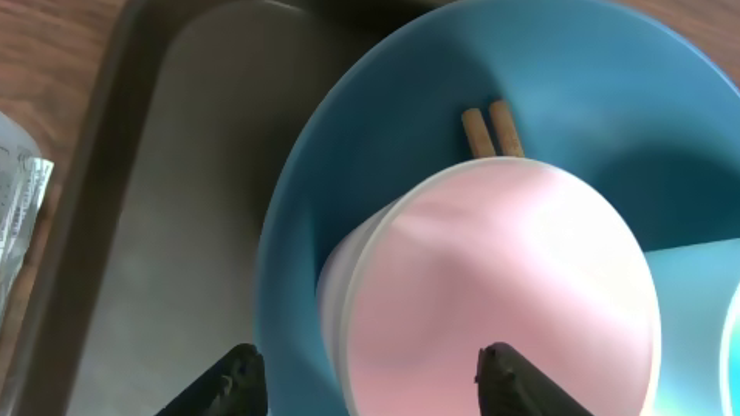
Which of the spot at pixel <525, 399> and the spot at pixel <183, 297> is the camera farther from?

Looks like the spot at pixel <183, 297>.

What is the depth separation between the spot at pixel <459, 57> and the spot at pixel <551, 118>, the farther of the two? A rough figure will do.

Roughly 3 cm farther from the camera.

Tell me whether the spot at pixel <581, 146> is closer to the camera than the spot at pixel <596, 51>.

No

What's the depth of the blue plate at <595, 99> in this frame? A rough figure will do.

Depth: 20 cm.

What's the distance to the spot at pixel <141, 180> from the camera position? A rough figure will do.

Roughly 17 cm from the viewpoint.

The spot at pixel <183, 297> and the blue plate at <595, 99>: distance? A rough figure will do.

About 17 cm, straight-line.

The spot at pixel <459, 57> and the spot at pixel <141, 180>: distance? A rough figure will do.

About 12 cm.

